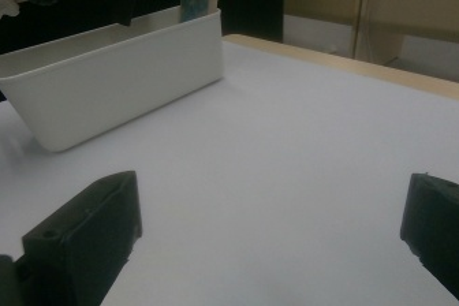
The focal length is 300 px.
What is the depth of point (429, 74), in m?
1.873
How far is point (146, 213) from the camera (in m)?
0.255
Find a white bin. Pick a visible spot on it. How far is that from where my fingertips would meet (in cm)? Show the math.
Where the fingertips would meet: pixel (266, 181), depth ≈ 11.2 cm
White bin: pixel (81, 82), depth ≈ 31.6 cm
Ahead = object depth - fingertip depth = 31.6 - 11.2 = 20.4 cm
Right of the fingertips ≈ -18.1 cm
Down from the fingertips ≈ -9.3 cm
Straight-line distance = sqrt(ahead^2 + right^2 + down^2) = sqrt(20.4^2 + (-18.1)^2 + (-9.3)^2) = 28.8 cm
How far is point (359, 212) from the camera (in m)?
0.235
